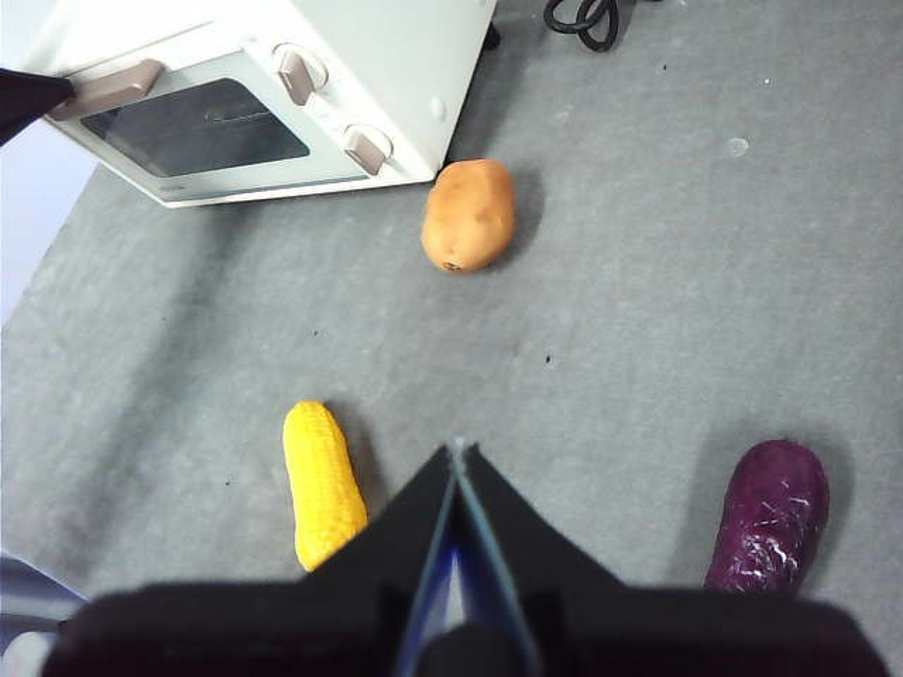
Input: position of the yellow corn cob wrt camera, x right, y down, z forward, units inches?
Output: [-3.2, 4.3, 15.5]
Input: Roughly where is the potato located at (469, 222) relative to the camera, in inches? Use x right, y down, z forward for the axes and give x, y, z.
Output: [0.2, -3.0, 16.9]
